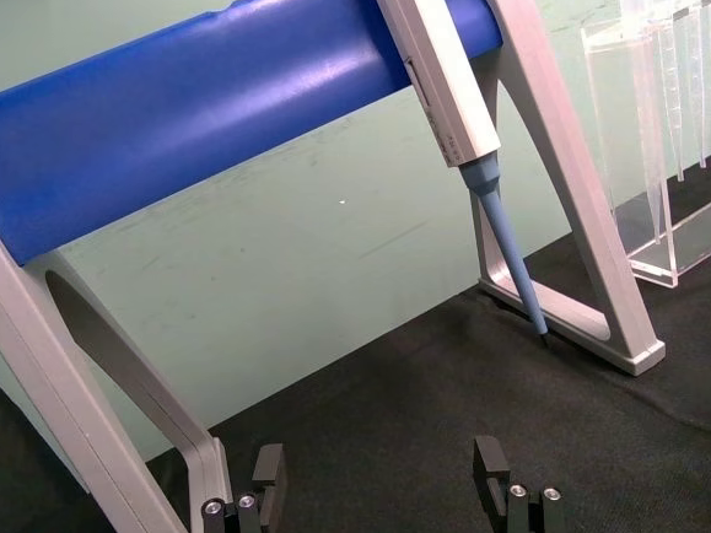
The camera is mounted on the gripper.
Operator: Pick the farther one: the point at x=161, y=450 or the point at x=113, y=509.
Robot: point at x=161, y=450
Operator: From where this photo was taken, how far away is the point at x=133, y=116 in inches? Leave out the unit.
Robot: 8.6
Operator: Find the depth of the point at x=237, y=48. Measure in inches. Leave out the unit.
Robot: 8.9
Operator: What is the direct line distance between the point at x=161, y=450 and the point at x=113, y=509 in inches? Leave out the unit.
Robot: 21.6
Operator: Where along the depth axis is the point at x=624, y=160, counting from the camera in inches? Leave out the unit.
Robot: 13.4
